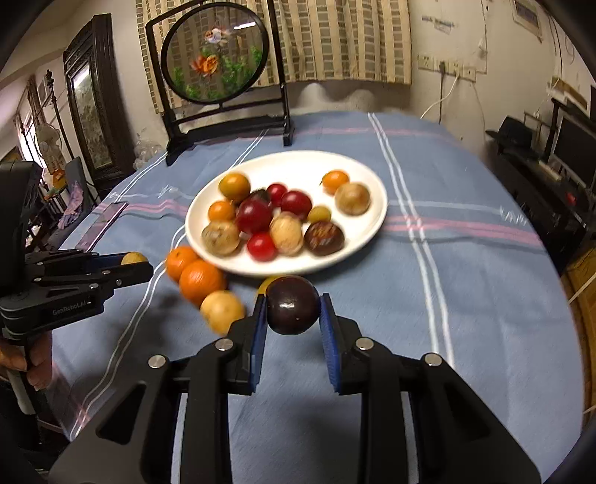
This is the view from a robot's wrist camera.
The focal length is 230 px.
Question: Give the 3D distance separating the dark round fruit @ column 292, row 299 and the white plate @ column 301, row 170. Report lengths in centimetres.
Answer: About 29.3 cm.

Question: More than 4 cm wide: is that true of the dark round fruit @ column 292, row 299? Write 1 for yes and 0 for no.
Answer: 0

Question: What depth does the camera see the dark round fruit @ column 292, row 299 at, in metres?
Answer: Roughly 0.105 m.

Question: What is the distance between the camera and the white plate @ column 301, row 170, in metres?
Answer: Estimated at 0.360 m.

